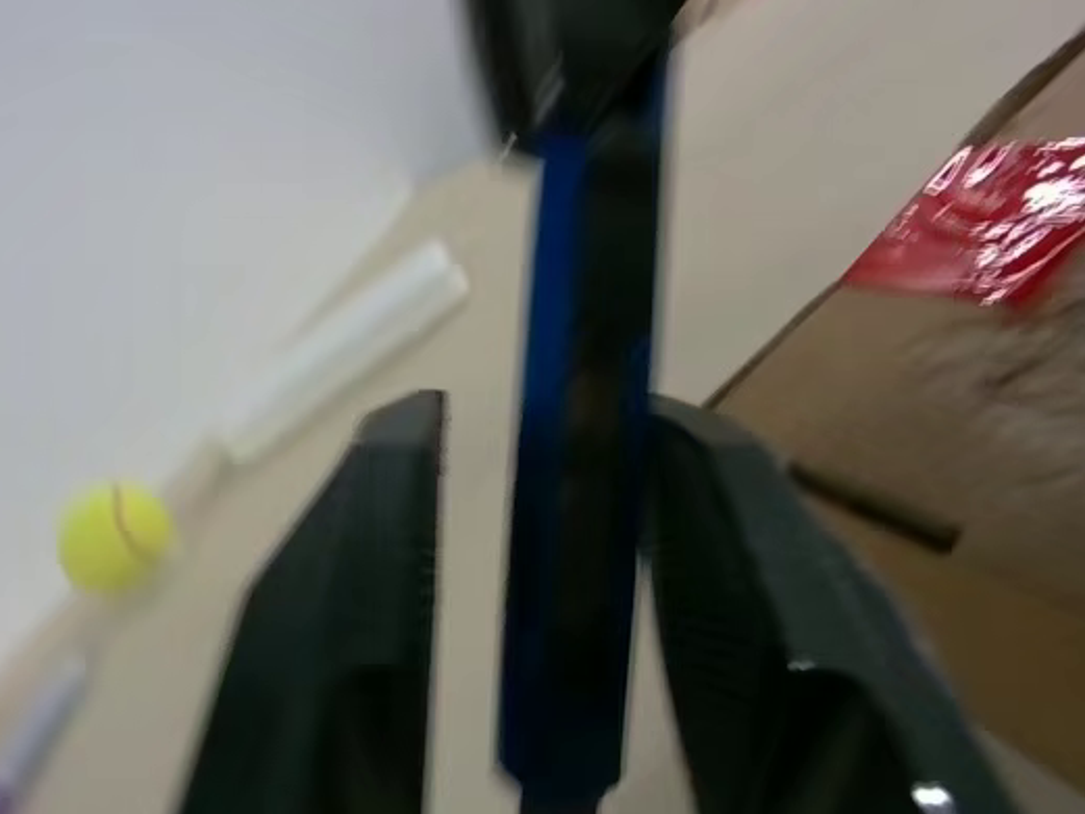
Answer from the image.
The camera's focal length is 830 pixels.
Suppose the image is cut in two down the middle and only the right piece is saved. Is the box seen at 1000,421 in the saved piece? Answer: Yes
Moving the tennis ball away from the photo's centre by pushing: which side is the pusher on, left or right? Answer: Right
